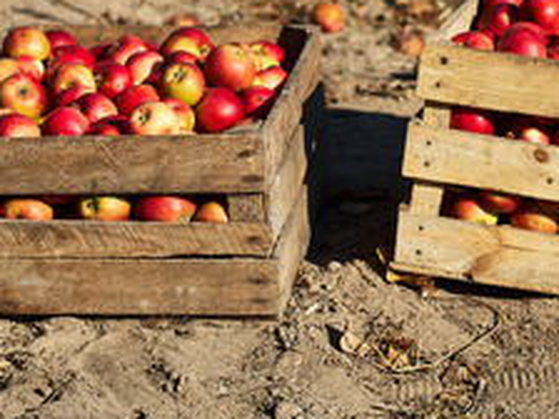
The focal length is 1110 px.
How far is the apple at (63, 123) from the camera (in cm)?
386.9
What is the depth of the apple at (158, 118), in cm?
385.2
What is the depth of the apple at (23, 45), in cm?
448.4
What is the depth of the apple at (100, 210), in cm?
380.7
